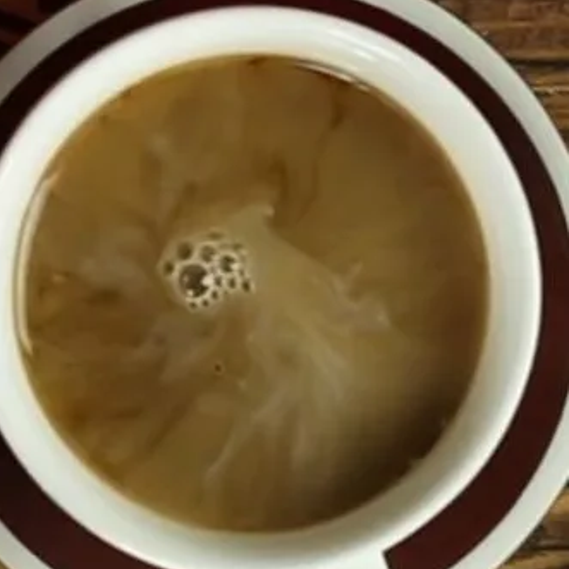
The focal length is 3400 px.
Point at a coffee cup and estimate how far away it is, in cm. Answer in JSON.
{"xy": [399, 501], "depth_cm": 53.7}
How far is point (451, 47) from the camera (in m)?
0.55
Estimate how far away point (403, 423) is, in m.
0.55
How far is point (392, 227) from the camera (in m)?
0.55
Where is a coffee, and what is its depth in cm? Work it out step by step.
Position in the image: (251, 294)
Edges: (207, 525), (296, 64)
Size in the image = sqrt((296 - 207)**2 + (525 - 64)**2) = 470 px
Real size ~ 7.6 cm
Distance from the camera = focal length * real size / size in the image = 3400 * 7.6 / 470 = 55.0 cm
